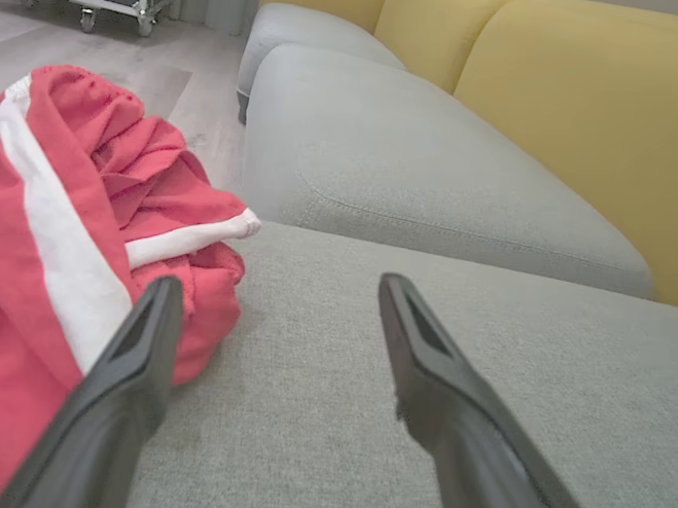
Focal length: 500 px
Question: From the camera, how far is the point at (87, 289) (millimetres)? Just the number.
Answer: 175

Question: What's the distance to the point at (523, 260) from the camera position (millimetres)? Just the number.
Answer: 674

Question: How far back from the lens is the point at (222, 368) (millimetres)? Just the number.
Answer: 251

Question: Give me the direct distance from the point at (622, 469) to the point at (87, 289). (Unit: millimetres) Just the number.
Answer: 291

